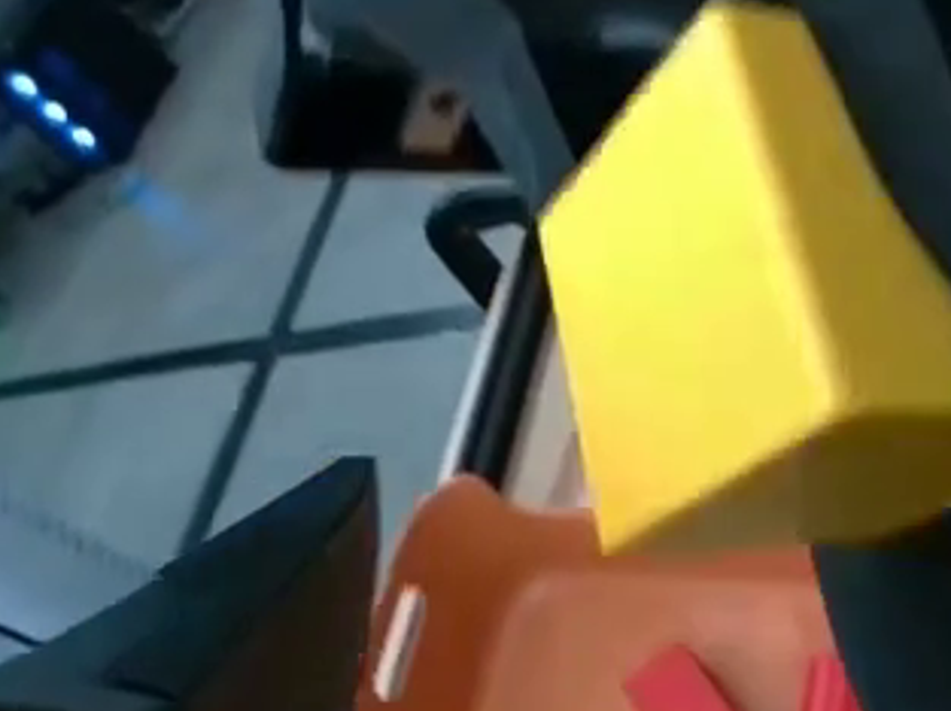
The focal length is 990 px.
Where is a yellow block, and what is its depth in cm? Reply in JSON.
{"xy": [803, 399], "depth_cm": 5.8}
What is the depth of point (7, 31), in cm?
304.7
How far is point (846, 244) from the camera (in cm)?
6.1
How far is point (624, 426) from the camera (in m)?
0.075
